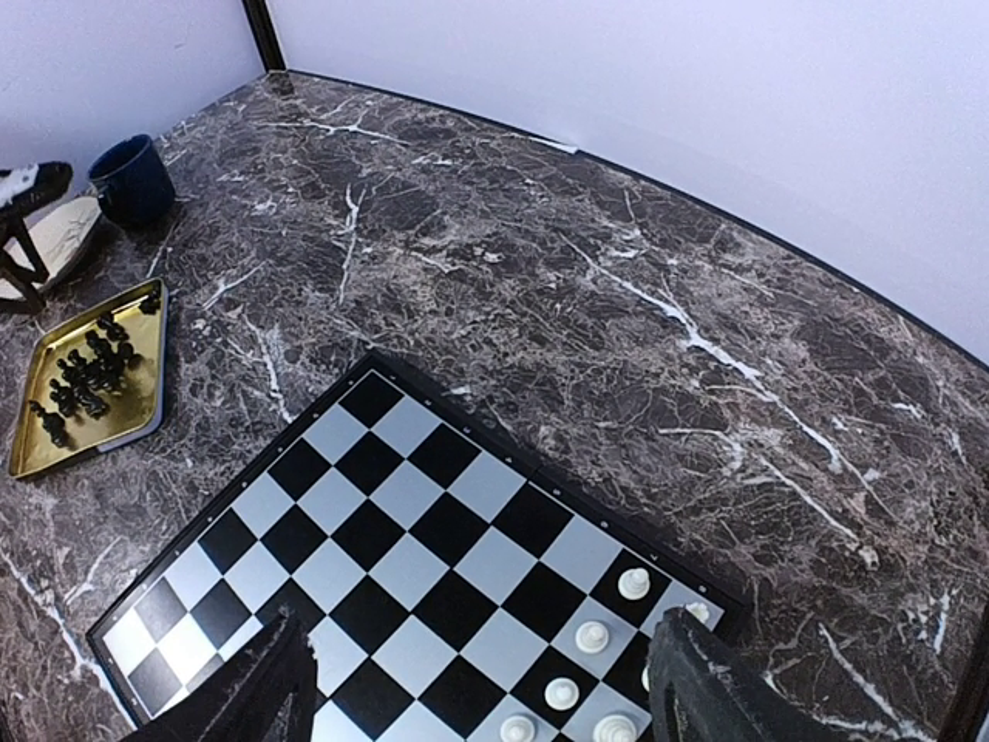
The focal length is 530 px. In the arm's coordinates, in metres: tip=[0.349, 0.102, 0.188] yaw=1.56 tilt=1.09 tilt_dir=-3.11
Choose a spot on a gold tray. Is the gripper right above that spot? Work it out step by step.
Gold tray: pixel (132, 418)
Spot straight below the gripper: (509, 683)
Error right in the image ≈ -0.295 m
Error up in the image ≈ 0.172 m
Image right, in the arm's axes = (cos(yaw), sin(yaw)) = (cos(1.56), sin(1.56)) = (0.011, 1.000)
Image up, in the arm's axes = (-sin(yaw), cos(yaw)) = (-1.000, 0.011)
Move = error right × image right + error up × image up = -0.295 × (0.011, 1.000) + 0.172 × (-1.000, 0.011) = (-0.175, -0.293) m
New position = tip + move = (0.349, 0.102) + (-0.175, -0.293) = (0.174, -0.191) m
Length of the move = √((-0.175)² + (-0.293)²) = 0.341 m
Lined up (within 0.02 m)? 0.341 ≥ 0.02, so no
